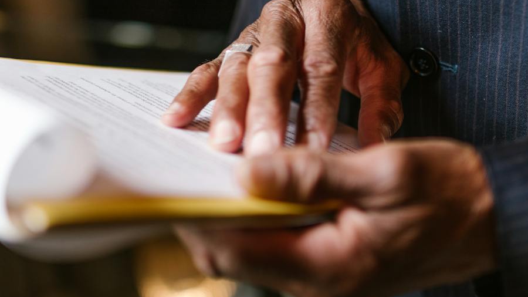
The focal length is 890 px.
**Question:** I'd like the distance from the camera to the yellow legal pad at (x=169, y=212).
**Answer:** The yellow legal pad at (x=169, y=212) sits about 0.454 meters away.

